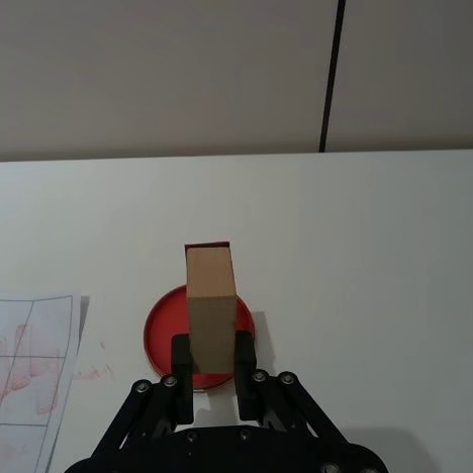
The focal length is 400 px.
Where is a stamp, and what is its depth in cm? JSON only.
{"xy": [210, 308], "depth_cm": 15.6}
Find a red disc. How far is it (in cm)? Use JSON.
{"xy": [162, 334], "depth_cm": 23.9}
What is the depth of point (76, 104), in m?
0.329
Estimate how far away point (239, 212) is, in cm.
30.9
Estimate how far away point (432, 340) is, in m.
0.241
